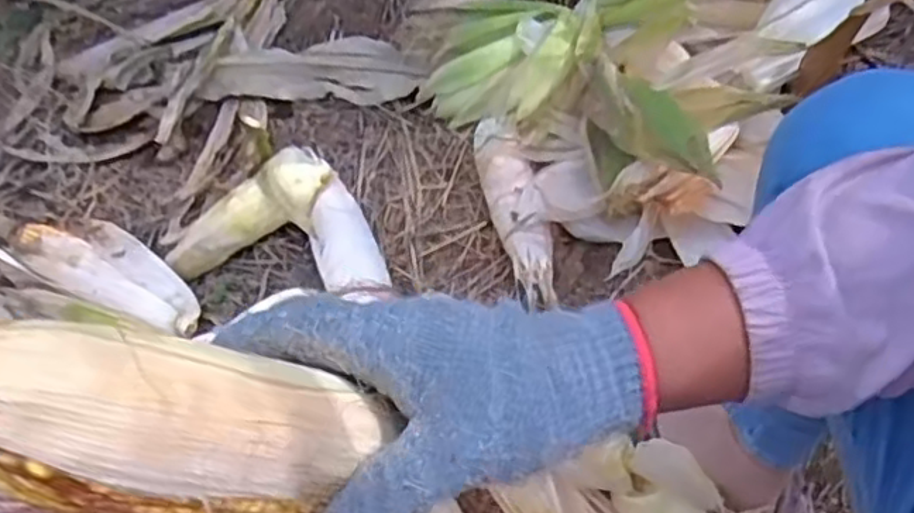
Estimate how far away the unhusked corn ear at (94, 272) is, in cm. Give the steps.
Endpoints: (15, 230), (200, 313)
Real size: about 22.5 cm
Size in pixels = sqrt((200 - 15)^2 + (313 - 230)^2) = 203 px
Focal length: about 790 px
Distance from the camera = focal length * real size / size in pixels = 790 * 22.5 / 203 = 87.6 cm
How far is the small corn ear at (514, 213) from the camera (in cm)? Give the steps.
Endpoints: (487, 119), (548, 307)
Real size: about 22.3 cm
Size in pixels = sqrt((548 - 487)^2 + (307 - 119)^2) = 198 px
Distance from the camera = focal length * real size / size in pixels = 790 * 22.3 / 198 = 89.0 cm
